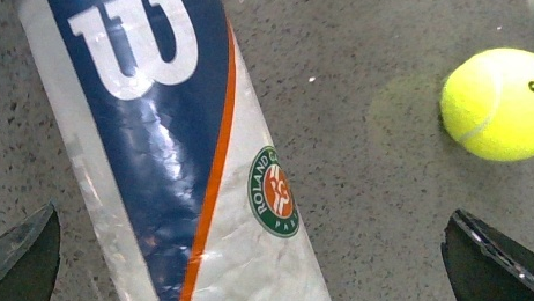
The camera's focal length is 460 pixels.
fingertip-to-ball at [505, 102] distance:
23.1 cm
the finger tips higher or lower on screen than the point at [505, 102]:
Lower
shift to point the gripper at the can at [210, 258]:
Left 0.7 cm, then down 2.9 cm
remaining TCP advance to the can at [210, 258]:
1.6 cm
